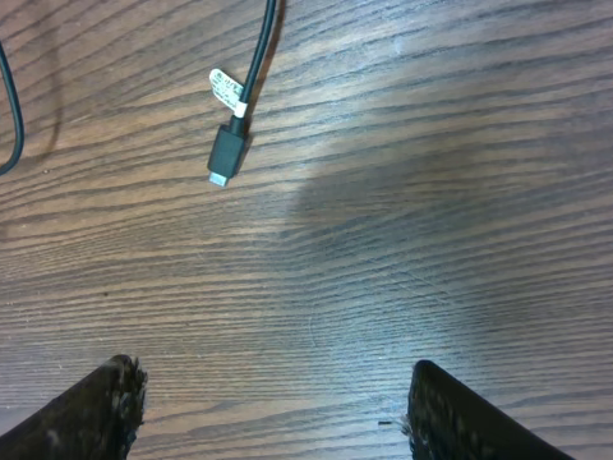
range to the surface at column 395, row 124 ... 164 mm
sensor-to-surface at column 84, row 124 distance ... 192 mm
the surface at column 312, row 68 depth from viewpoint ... 164 mm
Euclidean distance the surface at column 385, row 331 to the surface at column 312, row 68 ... 119 mm
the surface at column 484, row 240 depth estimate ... 170 mm
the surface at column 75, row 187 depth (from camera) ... 205 mm
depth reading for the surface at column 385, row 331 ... 192 mm
